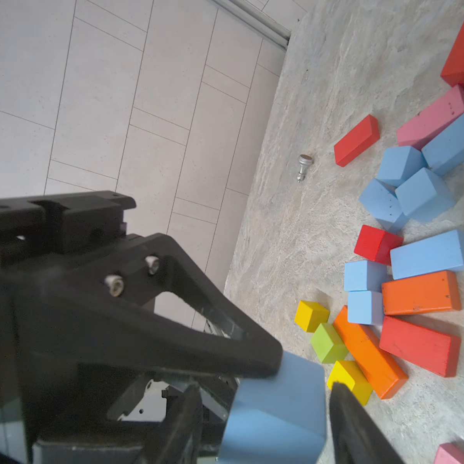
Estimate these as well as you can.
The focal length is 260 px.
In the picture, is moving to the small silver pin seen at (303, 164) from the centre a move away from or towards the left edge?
away from
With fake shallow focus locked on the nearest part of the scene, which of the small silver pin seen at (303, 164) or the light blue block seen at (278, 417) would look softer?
the small silver pin
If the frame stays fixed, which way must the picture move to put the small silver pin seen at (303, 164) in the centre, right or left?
left
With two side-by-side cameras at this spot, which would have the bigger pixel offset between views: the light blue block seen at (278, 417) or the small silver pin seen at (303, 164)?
the light blue block
